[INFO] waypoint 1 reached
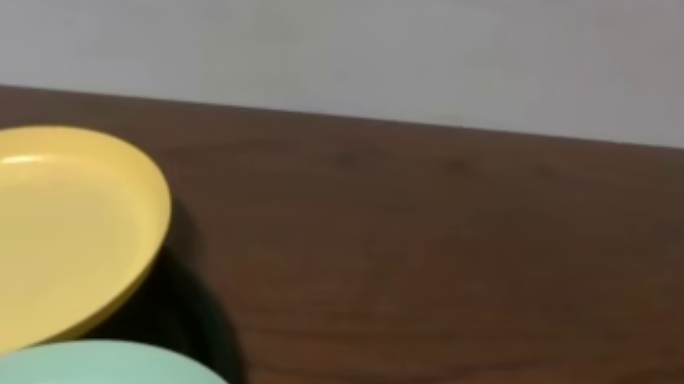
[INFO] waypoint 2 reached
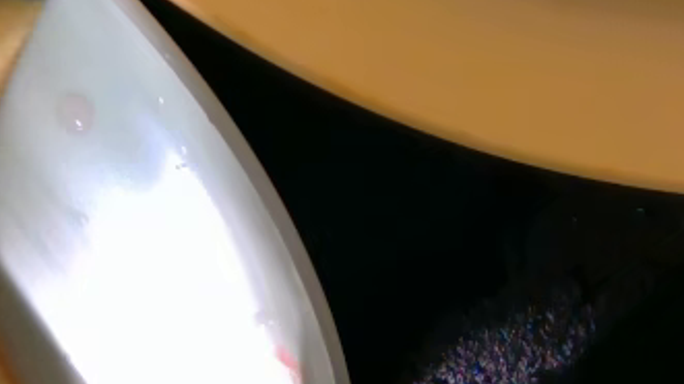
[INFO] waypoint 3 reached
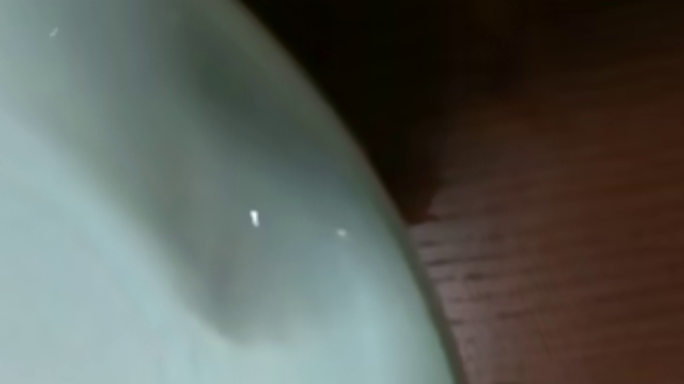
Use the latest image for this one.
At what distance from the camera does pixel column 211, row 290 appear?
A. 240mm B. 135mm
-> B
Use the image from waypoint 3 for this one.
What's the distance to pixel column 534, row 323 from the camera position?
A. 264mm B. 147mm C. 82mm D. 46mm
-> B
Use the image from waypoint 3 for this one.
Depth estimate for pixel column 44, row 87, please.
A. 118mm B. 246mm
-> A
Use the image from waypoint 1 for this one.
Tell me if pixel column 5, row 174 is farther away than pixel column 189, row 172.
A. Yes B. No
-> B
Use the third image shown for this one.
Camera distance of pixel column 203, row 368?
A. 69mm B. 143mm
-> B
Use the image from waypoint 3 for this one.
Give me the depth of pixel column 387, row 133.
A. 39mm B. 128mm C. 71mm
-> B
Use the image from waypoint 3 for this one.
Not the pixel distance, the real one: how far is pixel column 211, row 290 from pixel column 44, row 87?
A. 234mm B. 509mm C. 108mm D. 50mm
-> D
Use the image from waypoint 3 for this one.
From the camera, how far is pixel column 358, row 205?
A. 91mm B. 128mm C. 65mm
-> B
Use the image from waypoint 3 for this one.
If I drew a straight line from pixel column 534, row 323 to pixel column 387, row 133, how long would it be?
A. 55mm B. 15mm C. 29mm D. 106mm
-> A
